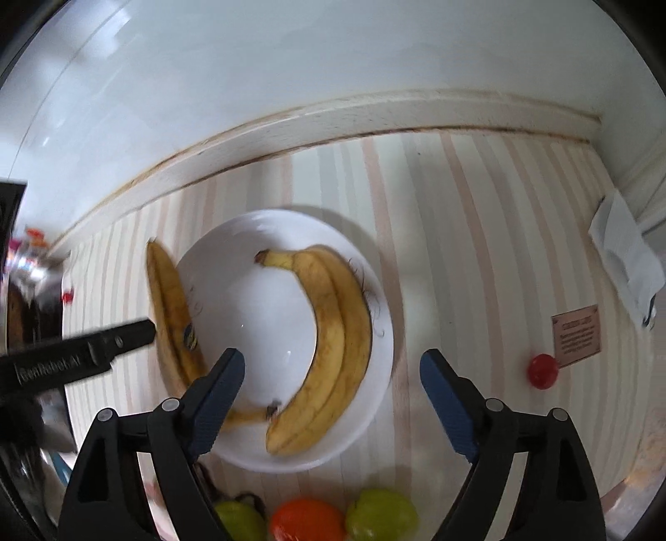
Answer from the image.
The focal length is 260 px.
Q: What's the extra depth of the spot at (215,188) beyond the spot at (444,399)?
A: ~18.0 cm.
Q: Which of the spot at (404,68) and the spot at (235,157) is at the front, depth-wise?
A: The spot at (404,68).
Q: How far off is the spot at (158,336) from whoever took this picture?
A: ~17.6 cm.
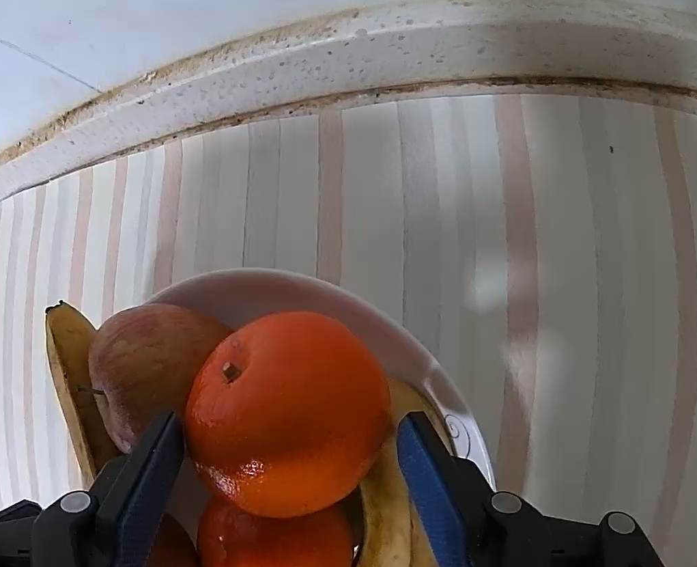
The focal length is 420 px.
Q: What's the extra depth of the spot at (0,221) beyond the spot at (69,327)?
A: ~12.6 cm.
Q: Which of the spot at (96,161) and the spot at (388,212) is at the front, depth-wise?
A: The spot at (388,212).
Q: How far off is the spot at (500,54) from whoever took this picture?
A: ~15.6 cm.
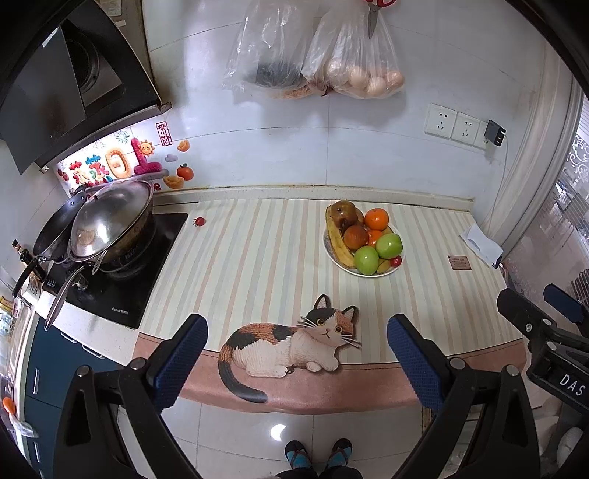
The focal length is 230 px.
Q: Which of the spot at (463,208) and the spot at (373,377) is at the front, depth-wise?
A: The spot at (373,377).
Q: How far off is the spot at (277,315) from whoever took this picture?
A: ~45.1 cm.
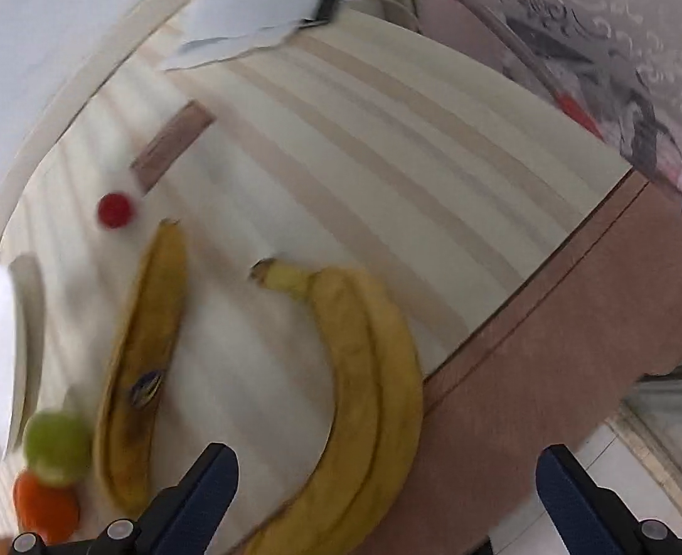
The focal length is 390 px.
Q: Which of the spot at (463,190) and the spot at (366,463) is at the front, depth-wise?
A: The spot at (366,463).
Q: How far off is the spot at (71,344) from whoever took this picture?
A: ~25.1 cm.
